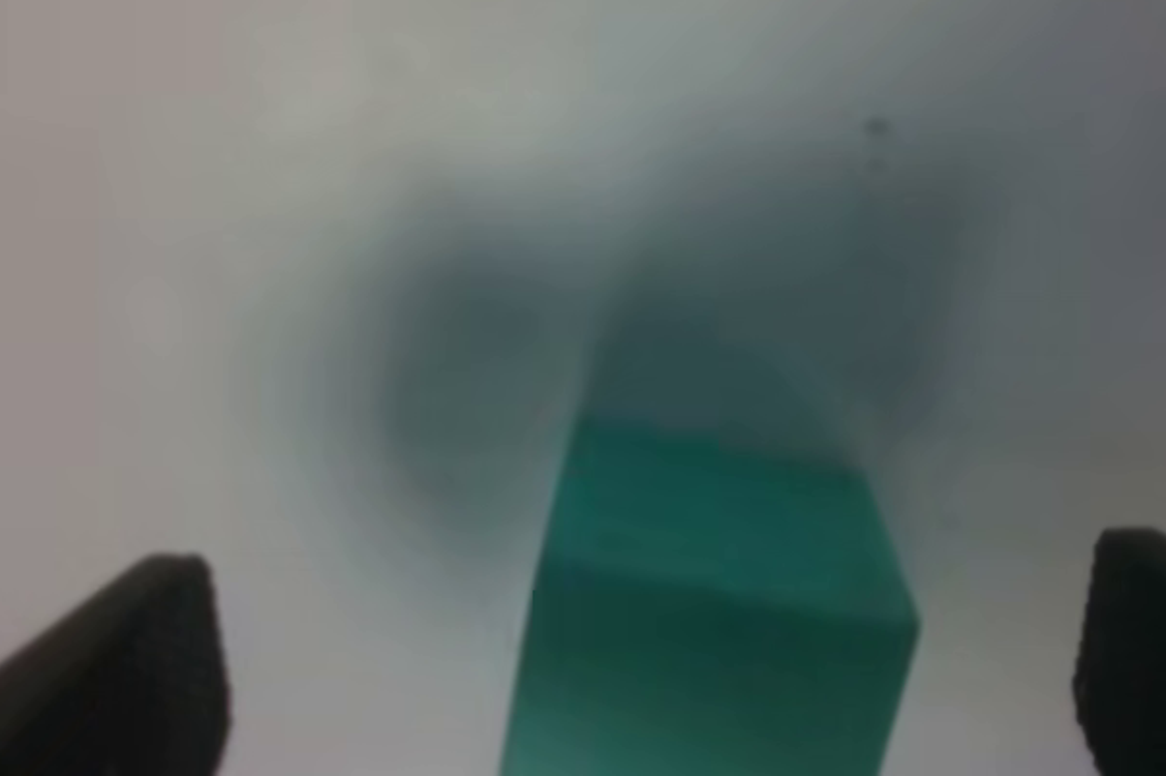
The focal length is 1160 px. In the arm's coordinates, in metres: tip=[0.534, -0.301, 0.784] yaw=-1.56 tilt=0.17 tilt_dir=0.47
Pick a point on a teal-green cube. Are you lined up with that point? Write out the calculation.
Teal-green cube: pixel (713, 624)
Going straight down, the gripper lands at: (635, 618)
Gap right in the picture ≈ 0.008 m
Gap up in the picture ≈ 0.001 m
Picture right, in the arm's axes = (cos(yaw), sin(yaw)) = (cos(-1.56), sin(-1.56)) = (0.011, -1.000)
Picture up, in the arm's axes = (-sin(yaw), cos(yaw)) = (1.000, 0.011)
Move = gap right × picture right + gap up × picture up = 0.008 × (0.011, -1.000) + 0.001 × (1.000, 0.011) = (0.001, -0.008) m
Goal = tip + move = (0.534, -0.301) + (0.001, -0.008) = (0.535, -0.309) m
Distance to move = √(0.001² + (-0.008)²) = 0.008 m
Lined up (within 0.02 m)? 0.008 < 0.02, so yes
